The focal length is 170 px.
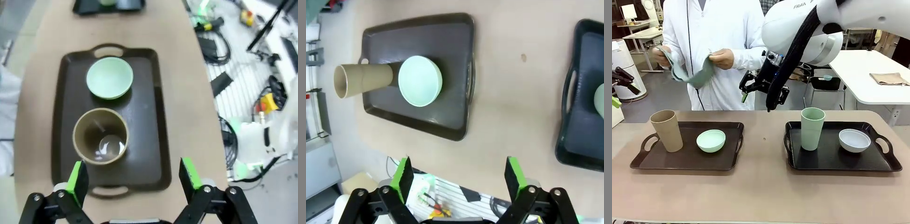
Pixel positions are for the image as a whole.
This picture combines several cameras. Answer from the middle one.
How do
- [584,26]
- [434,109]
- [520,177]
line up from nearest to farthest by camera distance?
[520,177] → [584,26] → [434,109]

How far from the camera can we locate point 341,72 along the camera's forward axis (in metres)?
0.37

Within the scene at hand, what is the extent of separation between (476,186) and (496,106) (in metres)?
0.23

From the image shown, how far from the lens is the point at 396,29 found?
429 mm

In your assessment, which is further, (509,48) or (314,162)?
(314,162)

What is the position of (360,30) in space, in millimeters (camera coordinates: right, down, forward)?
(-337, -294, 505)

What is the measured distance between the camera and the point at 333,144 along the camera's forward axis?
9.971ft

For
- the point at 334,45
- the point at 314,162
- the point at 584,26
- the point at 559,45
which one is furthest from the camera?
the point at 314,162

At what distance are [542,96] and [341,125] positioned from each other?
317.3 centimetres

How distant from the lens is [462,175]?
1.481ft

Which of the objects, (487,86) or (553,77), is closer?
(553,77)

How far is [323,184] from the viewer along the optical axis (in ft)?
9.38

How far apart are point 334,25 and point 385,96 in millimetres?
2820

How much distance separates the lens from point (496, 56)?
33.4cm

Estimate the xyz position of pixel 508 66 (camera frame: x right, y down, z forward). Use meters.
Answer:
(0.107, -0.091, 0.328)

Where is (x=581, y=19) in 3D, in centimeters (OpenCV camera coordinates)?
(22.1, -16.3, 21.1)

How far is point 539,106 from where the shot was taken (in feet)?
1.04

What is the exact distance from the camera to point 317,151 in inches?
108.62

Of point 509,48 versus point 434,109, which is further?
point 434,109

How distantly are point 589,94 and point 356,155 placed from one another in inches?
122.45

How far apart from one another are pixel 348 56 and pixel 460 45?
2.37 m

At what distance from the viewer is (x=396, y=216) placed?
0.07 metres

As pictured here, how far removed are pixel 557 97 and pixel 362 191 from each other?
1.118 ft
